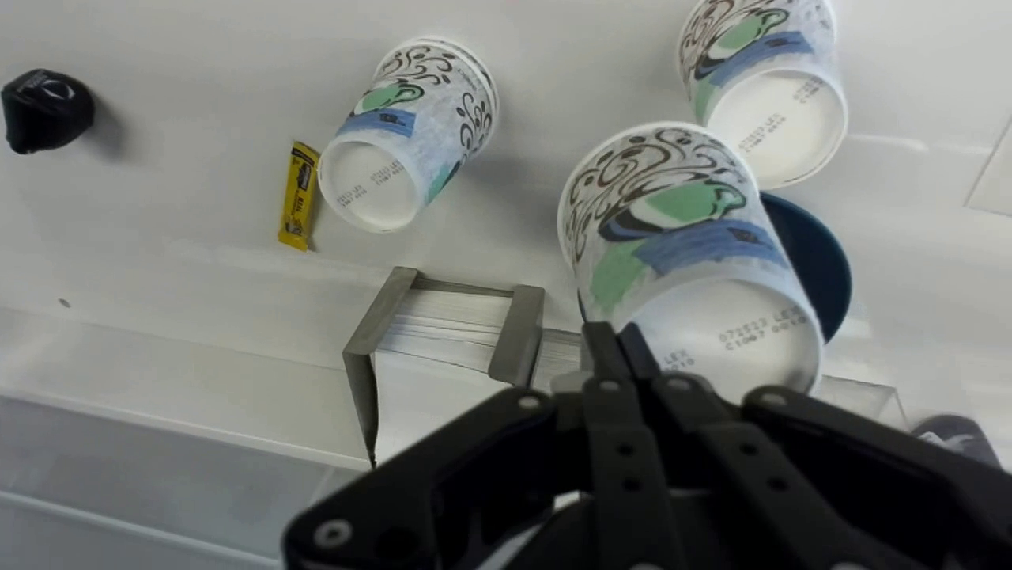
Planning a pinch grasp on the double-rimmed cup at (418, 134): how wide is it? (in cm)
=> 6.9
Give me the depth of the double-rimmed cup at (418, 134). (in cm)
=> 31.9
